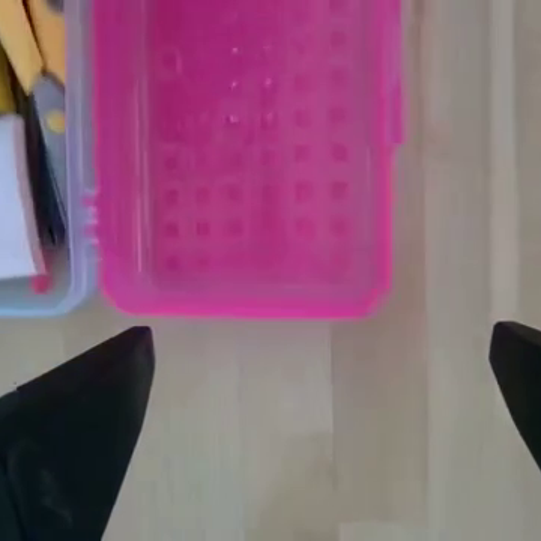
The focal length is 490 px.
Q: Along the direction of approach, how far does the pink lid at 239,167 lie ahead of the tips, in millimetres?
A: 143 mm.
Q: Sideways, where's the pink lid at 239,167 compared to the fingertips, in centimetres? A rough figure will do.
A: Left: 3 cm.
